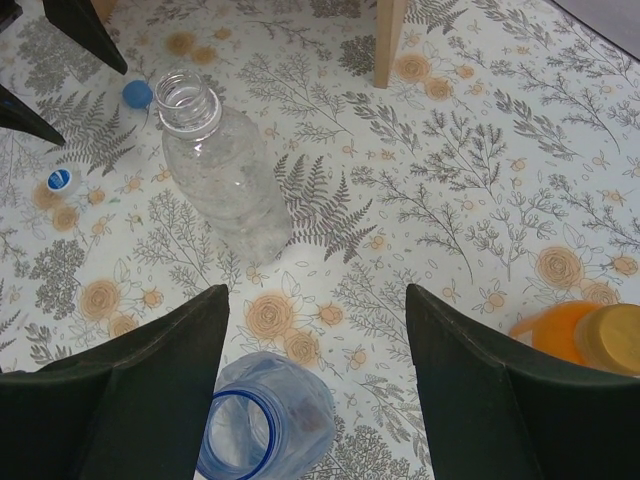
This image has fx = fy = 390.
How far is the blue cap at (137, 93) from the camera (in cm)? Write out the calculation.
Physical size ≈ 3.3 cm
Edges: (137, 80), (137, 108)
Size in the image = 108 - 80 = 28 px
Depth = focal length · physical size / size in the image = 390 · 3.3 / 28 = 46.0 cm
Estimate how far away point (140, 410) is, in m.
0.077
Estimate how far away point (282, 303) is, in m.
0.363
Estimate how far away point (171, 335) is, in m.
0.094
